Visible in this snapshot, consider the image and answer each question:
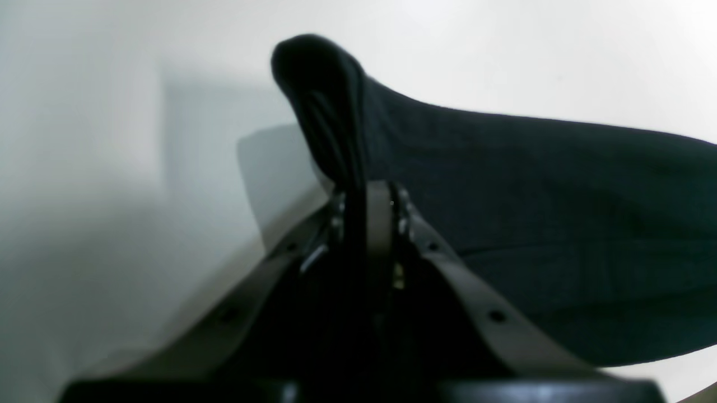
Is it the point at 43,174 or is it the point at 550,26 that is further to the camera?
the point at 550,26

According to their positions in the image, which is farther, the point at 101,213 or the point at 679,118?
the point at 679,118

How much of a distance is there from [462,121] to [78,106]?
20.8cm

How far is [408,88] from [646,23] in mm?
217

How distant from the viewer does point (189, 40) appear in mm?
173

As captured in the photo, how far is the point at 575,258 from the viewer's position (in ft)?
0.584

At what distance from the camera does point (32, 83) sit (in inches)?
6.06

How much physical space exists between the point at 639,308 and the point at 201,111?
0.920 feet

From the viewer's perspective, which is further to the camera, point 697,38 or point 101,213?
point 697,38

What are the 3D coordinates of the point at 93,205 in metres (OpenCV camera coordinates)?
(-0.137, 0.000, 0.153)

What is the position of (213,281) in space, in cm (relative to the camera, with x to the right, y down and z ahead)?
(-7.9, 4.0, 15.9)

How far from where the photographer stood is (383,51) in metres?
0.198

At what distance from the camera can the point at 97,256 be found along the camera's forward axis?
15.0 cm

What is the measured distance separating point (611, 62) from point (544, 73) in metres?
0.063

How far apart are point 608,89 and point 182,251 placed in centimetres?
31.0

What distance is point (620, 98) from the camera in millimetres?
229

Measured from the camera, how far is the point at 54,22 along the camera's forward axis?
6.29 inches

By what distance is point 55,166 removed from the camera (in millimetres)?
151

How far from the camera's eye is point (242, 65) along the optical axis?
0.581 ft

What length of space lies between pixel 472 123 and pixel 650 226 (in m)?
0.131

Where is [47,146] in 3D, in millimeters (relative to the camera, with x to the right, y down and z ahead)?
(-161, -30, 152)
